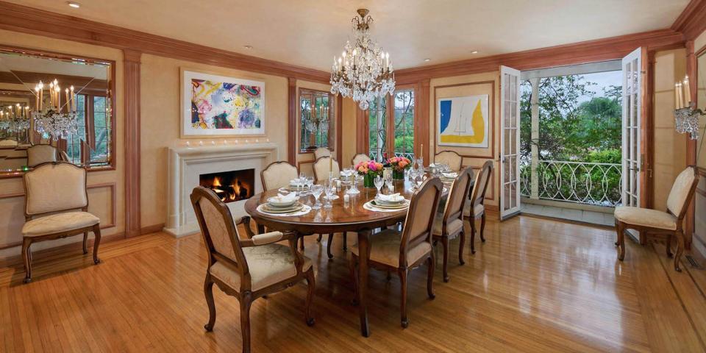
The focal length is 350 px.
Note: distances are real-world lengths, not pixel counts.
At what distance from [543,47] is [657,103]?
4.77ft

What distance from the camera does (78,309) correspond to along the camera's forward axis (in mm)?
2508

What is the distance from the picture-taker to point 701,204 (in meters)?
3.47

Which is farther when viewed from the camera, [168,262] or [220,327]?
[168,262]

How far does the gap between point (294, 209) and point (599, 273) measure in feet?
9.02

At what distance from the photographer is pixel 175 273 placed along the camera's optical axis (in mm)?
3162

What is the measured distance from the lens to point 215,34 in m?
4.12

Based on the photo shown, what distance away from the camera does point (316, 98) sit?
646 cm

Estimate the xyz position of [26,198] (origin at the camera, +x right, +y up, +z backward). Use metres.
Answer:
(-3.02, -0.21, -3.26)

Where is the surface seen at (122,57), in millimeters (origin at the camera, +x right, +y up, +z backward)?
(-2610, 1344, -3998)

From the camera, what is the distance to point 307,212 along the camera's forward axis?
2414mm

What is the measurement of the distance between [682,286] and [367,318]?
262cm

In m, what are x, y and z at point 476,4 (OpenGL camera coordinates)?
(1.12, 1.55, -3.19)

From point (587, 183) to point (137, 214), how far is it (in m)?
6.95

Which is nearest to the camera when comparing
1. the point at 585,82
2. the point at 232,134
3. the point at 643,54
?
the point at 643,54

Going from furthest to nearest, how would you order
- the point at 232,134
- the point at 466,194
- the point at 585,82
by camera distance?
the point at 585,82 > the point at 232,134 > the point at 466,194

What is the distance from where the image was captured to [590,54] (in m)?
4.52

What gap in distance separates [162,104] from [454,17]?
11.7 ft

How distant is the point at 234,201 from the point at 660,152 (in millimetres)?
5497

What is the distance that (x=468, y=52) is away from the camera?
499 cm

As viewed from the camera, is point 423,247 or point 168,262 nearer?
point 423,247

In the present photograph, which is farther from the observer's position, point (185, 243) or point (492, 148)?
point (492, 148)

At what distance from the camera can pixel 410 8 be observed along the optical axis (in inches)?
129
